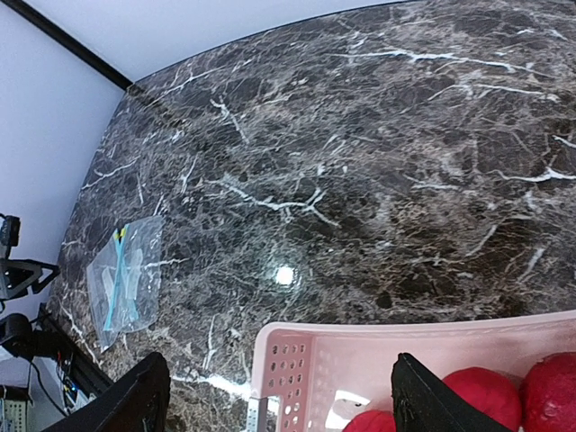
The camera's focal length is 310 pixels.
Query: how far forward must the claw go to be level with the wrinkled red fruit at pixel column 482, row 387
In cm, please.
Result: Still 2.9 centimetres.
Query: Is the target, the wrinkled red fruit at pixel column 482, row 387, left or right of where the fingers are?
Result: From what I can see, right.
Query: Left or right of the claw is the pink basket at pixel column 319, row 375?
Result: Right, that's it.
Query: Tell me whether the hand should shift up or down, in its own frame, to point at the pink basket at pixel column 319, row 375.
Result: Move down.
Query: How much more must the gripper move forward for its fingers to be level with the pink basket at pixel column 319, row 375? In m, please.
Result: Around 0.118 metres to go.
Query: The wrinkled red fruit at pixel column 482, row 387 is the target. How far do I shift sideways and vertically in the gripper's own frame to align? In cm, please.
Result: You'd move 13.8 centimetres right and 8.5 centimetres down.
